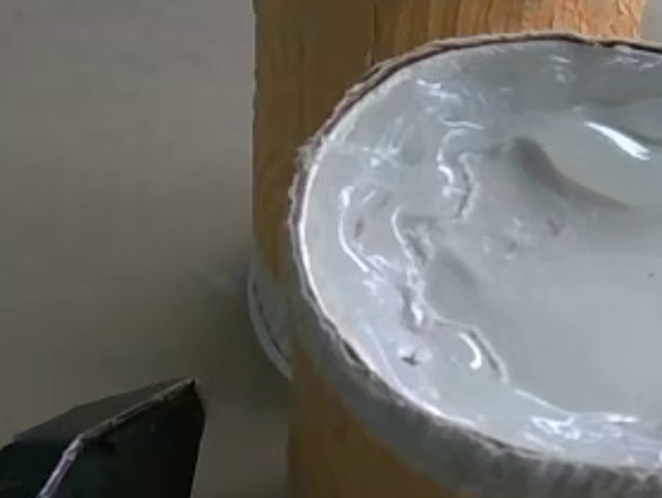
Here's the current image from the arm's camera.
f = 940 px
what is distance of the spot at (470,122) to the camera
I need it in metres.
0.092 m
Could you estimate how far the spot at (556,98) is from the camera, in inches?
3.7 in
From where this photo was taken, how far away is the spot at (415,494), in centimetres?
7.2 cm
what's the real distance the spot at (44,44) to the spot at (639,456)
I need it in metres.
0.204 m
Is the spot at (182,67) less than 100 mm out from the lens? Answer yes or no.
no
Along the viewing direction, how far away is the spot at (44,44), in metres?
0.237 m
